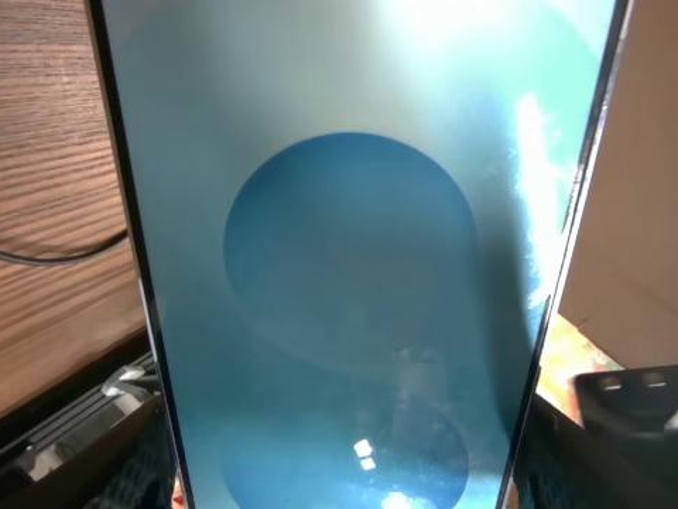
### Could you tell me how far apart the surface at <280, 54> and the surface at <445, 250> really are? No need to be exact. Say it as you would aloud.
four centimetres

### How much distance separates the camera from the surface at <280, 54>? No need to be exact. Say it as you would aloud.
seven centimetres

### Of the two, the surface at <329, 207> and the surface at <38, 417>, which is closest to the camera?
the surface at <329, 207>

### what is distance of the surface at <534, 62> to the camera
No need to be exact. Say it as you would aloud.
seven centimetres

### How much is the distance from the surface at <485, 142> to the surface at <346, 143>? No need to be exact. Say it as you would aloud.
two centimetres

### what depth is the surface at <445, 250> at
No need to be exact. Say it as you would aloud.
eight centimetres

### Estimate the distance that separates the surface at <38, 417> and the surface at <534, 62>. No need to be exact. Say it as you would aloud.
thirty-eight centimetres

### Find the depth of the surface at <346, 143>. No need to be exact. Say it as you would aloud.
seven centimetres

